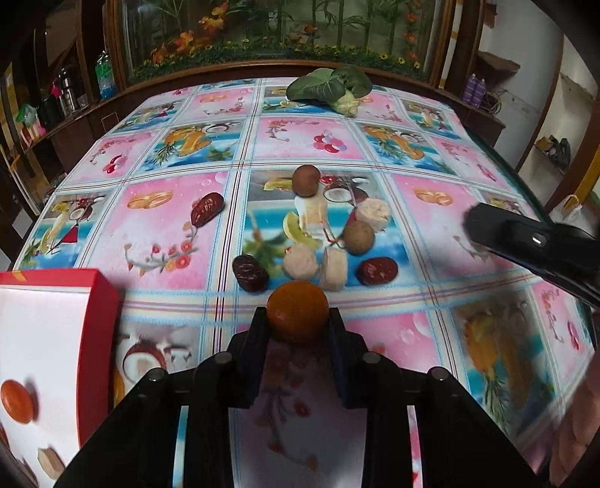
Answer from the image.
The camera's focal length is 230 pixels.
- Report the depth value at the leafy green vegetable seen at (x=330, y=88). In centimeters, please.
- 30 cm from the camera.
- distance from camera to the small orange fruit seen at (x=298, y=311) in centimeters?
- That's 11 cm.
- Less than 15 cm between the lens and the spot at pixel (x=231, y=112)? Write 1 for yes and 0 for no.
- 0
